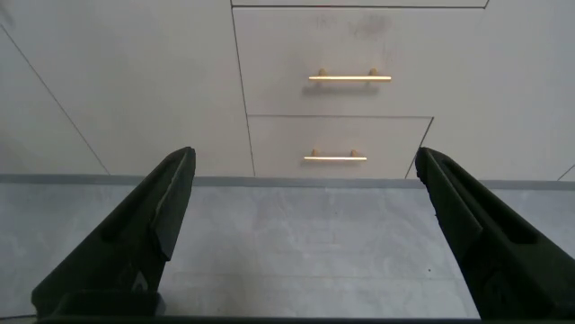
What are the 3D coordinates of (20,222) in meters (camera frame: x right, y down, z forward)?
(-0.728, 0.171, 0.799)

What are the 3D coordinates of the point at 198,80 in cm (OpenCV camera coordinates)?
(-16.9, -15.3, 56.4)

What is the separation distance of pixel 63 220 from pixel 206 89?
597 mm

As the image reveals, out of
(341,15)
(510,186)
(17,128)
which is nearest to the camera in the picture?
(341,15)

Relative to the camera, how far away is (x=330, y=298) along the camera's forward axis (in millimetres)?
686

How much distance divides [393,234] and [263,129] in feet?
1.496

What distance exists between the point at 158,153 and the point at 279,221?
358 millimetres

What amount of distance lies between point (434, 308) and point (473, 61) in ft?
1.788

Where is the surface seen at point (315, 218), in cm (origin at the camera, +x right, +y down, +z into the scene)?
(8.1, 16.0, 81.6)

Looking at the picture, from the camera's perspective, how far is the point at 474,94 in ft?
1.911

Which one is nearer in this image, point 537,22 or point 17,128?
point 537,22

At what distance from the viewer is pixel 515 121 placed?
639 millimetres

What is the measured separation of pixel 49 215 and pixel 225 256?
520mm

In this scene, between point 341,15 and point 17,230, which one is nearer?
point 341,15

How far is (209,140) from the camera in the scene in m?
0.682

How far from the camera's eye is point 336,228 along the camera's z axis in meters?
0.798

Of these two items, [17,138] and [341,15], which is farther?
[17,138]

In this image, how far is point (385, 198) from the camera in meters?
0.867

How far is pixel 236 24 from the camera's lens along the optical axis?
18.93 inches

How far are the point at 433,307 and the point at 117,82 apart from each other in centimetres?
84.1

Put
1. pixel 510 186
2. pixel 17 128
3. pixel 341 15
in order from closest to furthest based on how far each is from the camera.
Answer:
pixel 341 15 → pixel 17 128 → pixel 510 186

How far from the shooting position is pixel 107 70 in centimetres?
54.8

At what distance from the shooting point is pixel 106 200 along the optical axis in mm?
849
